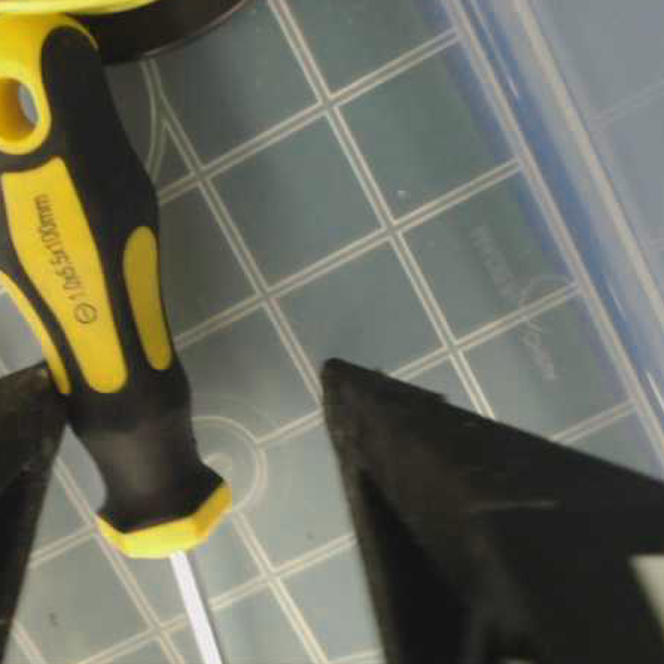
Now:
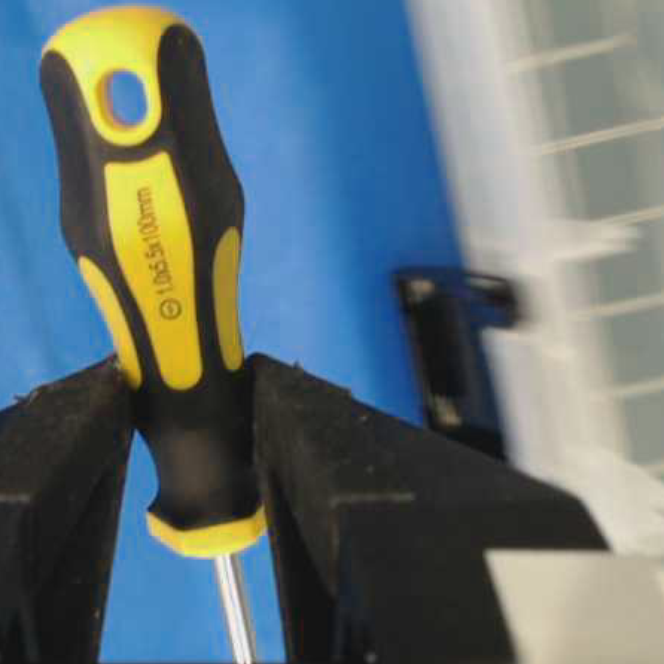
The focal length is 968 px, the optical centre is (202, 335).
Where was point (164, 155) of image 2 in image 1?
moved
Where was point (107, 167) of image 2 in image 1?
moved
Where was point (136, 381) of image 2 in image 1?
moved
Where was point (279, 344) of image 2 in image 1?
out of view
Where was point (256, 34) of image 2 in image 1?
out of view
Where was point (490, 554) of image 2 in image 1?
on the gripper
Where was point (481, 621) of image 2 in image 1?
on the gripper
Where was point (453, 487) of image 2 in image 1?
on the gripper
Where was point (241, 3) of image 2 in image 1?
out of view
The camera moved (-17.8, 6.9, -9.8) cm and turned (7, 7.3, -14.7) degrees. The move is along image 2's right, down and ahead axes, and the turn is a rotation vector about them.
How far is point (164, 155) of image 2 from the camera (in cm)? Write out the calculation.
In image 1: it moved, so can't triangulate
Estimated depth ~ 12.0 cm
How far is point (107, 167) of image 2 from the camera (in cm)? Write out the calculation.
In image 1: it moved, so can't triangulate
Estimated depth ~ 12.1 cm
